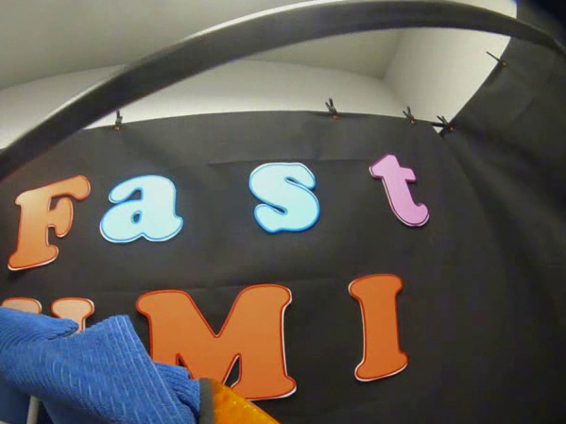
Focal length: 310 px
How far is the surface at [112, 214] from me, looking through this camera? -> Around 0.893 m.
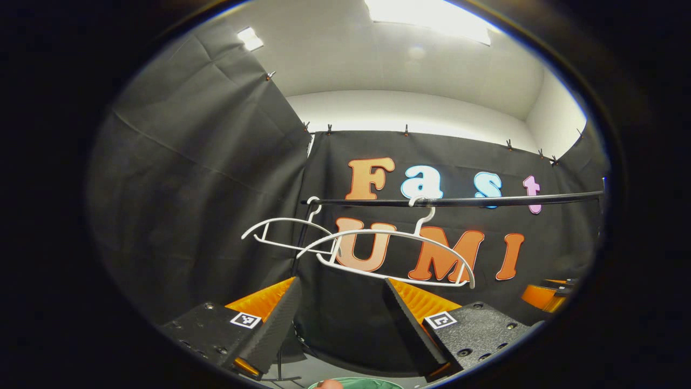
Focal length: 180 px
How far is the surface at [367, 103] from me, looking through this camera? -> Around 1.933 m.
